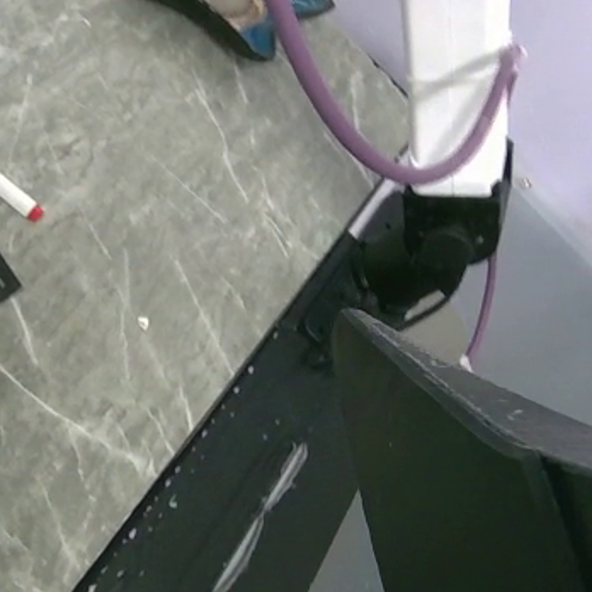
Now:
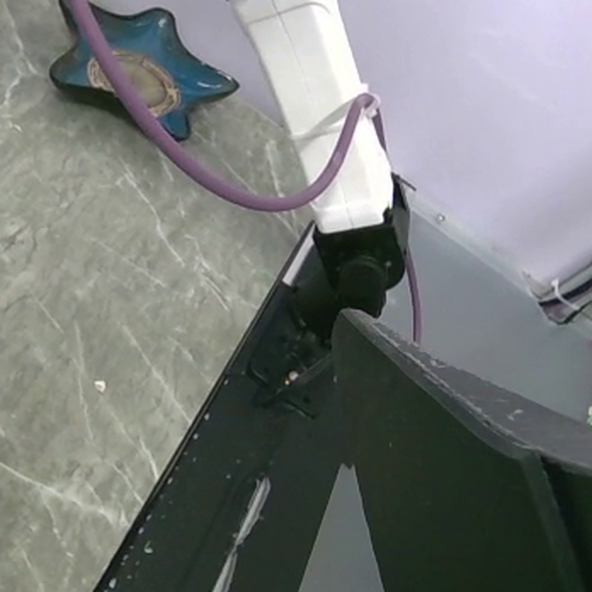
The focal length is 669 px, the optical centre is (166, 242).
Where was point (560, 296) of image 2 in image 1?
out of view
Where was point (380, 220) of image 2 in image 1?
[486, 193]
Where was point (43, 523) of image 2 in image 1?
[68, 462]
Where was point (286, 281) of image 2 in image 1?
[353, 233]
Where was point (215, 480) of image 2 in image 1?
[250, 439]
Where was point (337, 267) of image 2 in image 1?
[421, 232]
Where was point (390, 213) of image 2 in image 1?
[499, 187]
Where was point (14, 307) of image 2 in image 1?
[62, 224]
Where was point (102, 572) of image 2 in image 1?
[123, 521]
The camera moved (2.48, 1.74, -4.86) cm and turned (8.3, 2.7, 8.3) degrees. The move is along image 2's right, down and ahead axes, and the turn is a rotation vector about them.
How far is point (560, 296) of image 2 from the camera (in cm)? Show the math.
Same point in image 1: out of view, so can't triangulate
Depth ≈ 76.6 cm
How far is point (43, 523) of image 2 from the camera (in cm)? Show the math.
Same point in image 1: (68, 462)
Lens distortion: small
Corrected for the turn = (68, 462) rotated by (-8.3, -2.7, -8.3) degrees = (71, 593)
Shift in y = 593 − 523 = 70 px
Pixels from centre = 593 − 242 = 351 px
Depth = (focal length × move down − pixels from centre × move ahead) ÷ shift = (669 × 1.74 − 351 × (-4.86)) ÷ 70 = (1164.06 − (-1705.86)) ÷ 70 = 2869.92 ÷ 70 = 41.0 cm
